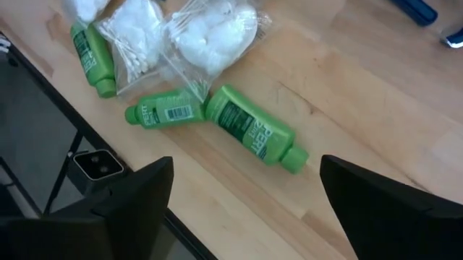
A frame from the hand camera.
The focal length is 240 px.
The small bright green plastic bottle @ (171, 108) is roughly 35mm across.
The small bright green plastic bottle @ (171, 108) has a depth from the camera of 232mm.
